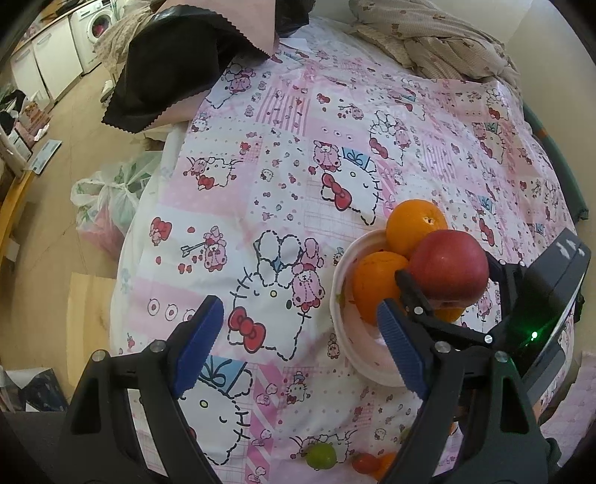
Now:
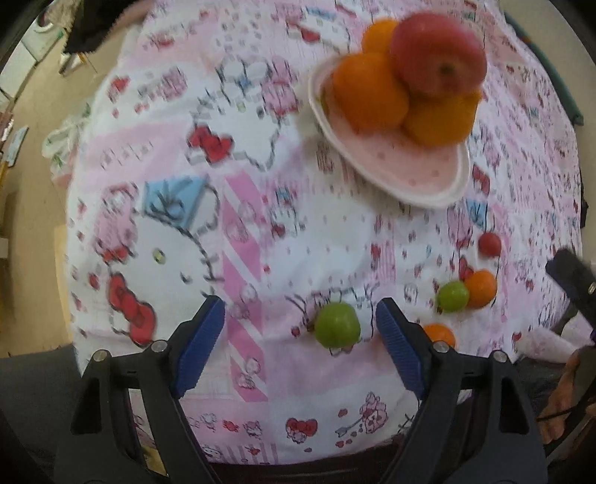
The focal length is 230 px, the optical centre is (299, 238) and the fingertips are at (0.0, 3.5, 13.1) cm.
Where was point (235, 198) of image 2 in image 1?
[264, 380]
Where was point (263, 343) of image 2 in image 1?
[270, 460]
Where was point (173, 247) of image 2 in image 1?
[215, 401]
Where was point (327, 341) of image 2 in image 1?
[313, 465]
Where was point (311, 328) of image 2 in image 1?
[304, 454]
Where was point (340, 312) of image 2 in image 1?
[324, 451]
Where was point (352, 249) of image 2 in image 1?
[341, 411]
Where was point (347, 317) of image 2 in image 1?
[328, 455]
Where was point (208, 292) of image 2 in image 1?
[238, 431]
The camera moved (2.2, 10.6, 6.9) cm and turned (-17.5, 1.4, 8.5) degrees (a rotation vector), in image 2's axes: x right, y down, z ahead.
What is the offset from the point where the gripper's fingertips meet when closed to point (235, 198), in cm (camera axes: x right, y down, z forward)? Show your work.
Match in image 1: (264, 380)
Lens distortion: too large to triangulate
Depth by eye ≈ 15.8 cm
Right of the camera ≈ -4.6 cm
Down from the camera ≈ -2.8 cm
From the fingertips = (right, down, depth) − fingertips = (-4.6, -2.8, 15.8) − (0.0, 3.5, 13.1) = (-4.6, -6.3, 2.7) cm
Between the fingers? no
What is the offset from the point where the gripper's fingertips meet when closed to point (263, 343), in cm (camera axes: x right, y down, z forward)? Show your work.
Match in image 1: (270, 460)
Lens distortion: too large to triangulate
Depth by eye ≈ 15.2 cm
Right of the camera ≈ -2.6 cm
Down from the camera ≈ 7.6 cm
From the fingertips = (right, down, depth) − fingertips = (-2.6, 7.6, 15.2) − (0.0, 3.5, 13.1) = (-2.6, 4.1, 2.1) cm
Between the fingers? no
